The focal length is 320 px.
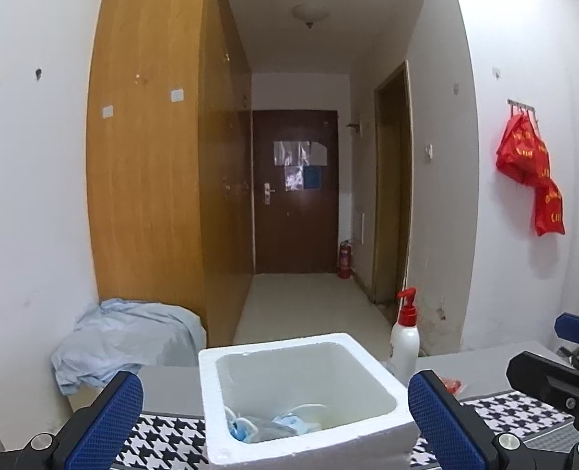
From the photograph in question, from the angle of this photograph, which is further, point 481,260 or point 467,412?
point 481,260

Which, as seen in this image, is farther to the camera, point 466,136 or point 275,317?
point 275,317

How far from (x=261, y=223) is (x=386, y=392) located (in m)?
3.719

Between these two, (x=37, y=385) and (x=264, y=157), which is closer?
(x=37, y=385)

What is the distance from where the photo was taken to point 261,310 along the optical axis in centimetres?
280.3

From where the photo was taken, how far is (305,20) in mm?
2305

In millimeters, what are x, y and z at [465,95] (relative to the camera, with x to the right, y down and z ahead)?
(871, -722, 1319)

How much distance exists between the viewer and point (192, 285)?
4.715 feet

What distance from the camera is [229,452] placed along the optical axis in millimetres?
179

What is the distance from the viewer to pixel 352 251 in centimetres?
388.4

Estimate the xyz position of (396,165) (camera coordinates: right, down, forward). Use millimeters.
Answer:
(960, -647, 2748)

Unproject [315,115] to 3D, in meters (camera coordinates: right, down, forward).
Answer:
(0.328, -1.482, 3.776)

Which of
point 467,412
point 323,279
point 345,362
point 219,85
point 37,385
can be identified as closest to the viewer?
point 467,412

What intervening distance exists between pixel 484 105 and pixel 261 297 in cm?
259.0

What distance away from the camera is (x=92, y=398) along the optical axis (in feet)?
3.072

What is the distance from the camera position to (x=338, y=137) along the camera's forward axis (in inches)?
150.28

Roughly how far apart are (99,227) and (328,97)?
3226 mm

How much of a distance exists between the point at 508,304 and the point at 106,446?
5.887ft

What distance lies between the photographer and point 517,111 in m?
1.235

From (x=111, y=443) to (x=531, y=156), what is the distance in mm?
1641

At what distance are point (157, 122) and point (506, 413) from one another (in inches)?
61.56

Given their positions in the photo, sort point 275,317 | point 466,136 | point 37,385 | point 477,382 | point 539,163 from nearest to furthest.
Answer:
1. point 477,382
2. point 37,385
3. point 539,163
4. point 466,136
5. point 275,317

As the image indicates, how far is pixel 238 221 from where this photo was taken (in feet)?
8.846
